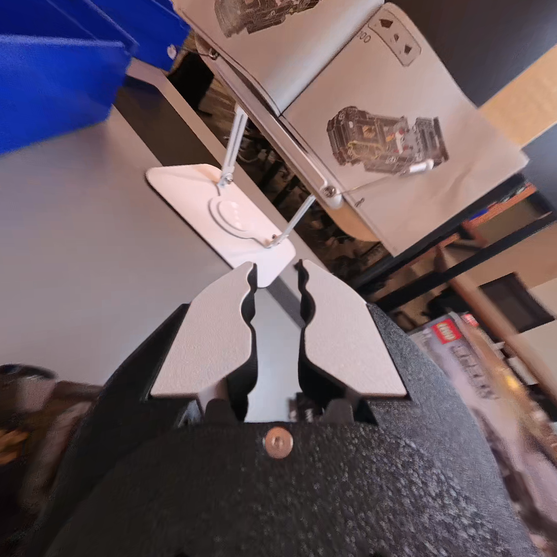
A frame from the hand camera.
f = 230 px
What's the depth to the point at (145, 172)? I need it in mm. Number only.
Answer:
315
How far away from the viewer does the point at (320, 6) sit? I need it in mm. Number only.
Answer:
198
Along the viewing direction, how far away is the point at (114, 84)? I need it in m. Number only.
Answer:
0.284
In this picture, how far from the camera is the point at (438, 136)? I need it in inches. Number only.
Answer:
8.2
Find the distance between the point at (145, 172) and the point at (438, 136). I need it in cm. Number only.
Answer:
33.9
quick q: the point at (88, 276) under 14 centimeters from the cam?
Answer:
no
